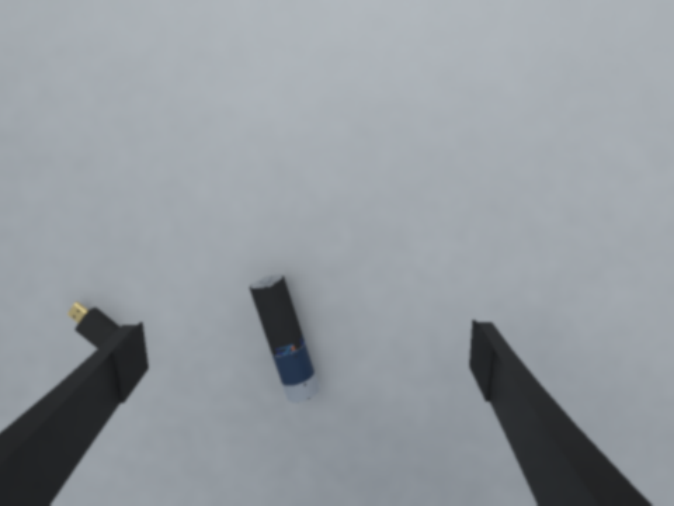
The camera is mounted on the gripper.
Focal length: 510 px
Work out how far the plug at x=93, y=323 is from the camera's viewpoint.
Looks like 21.6 cm.
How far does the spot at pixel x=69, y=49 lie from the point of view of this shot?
19.2 cm from the camera.
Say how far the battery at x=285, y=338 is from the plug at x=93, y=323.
Around 8.7 cm.
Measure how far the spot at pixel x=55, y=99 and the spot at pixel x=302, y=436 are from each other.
Looks like 17.2 cm.
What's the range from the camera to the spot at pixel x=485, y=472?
Roughly 21.4 cm from the viewpoint.
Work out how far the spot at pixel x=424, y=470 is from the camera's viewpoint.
Roughly 21.8 cm from the viewpoint.
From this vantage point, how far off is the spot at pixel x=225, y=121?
It's about 19.0 cm away.
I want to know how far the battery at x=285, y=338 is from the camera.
Somewhere near 19.6 cm.
